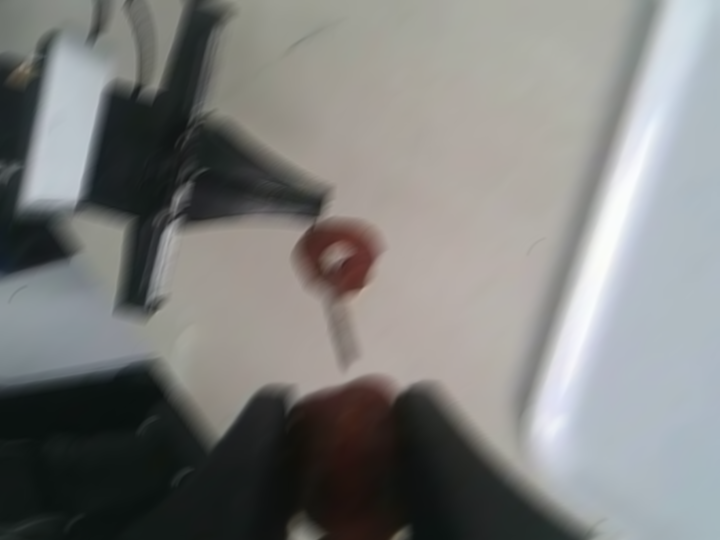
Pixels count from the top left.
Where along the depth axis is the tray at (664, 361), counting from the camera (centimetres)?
28.6 cm
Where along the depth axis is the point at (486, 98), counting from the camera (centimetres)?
35.2 cm
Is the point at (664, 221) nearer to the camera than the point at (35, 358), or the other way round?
the point at (664, 221)
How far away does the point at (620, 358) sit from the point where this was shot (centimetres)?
30.0 cm
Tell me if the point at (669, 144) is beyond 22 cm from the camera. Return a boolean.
true
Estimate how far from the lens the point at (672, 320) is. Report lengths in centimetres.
28.3 cm
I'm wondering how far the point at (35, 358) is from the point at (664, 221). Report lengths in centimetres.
122.8 cm
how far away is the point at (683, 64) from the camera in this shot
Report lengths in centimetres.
27.7 cm
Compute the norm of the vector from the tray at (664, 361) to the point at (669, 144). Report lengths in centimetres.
9.1 cm
